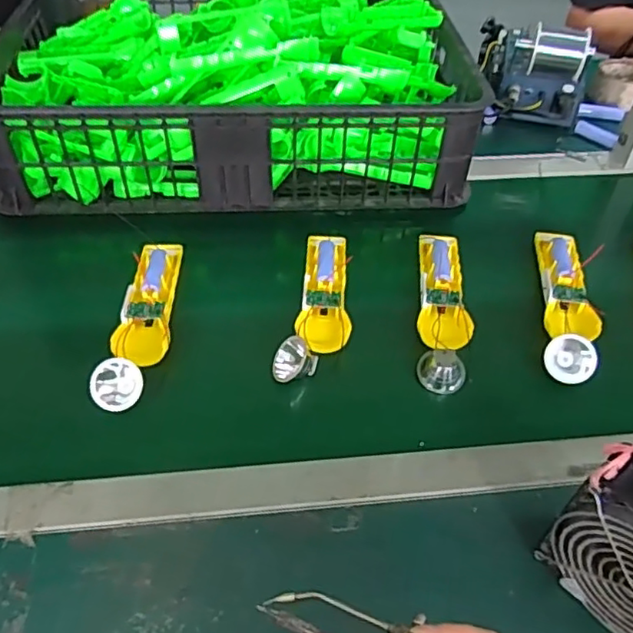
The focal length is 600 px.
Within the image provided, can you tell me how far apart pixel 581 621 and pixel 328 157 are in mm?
523

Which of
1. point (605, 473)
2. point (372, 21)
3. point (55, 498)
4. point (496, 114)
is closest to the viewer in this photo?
point (605, 473)

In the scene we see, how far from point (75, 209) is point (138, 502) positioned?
1.295 ft

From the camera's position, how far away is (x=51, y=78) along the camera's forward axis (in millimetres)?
737

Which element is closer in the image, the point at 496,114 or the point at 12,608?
the point at 12,608

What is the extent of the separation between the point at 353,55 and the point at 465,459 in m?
0.48

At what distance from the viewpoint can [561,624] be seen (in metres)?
0.42

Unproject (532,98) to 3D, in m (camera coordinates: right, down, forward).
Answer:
(0.304, -0.306, 0.844)

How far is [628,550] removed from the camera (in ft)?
1.21

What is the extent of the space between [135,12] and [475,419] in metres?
0.71

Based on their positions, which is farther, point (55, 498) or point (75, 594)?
point (55, 498)

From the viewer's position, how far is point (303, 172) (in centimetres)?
73.4

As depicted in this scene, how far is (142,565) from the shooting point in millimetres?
435

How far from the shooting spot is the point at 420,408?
597mm

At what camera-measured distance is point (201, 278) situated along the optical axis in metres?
0.77

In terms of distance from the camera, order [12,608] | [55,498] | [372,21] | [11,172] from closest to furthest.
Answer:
[12,608]
[55,498]
[11,172]
[372,21]

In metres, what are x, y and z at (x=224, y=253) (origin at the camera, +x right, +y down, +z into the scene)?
(-0.114, -0.078, 0.747)

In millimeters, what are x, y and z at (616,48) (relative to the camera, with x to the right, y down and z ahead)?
(547, -488, 1096)

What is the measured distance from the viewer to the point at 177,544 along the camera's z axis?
44.6 cm

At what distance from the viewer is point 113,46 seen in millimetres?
802

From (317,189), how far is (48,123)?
304 millimetres

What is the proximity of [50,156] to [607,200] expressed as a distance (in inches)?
28.70

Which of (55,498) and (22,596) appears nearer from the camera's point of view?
(22,596)
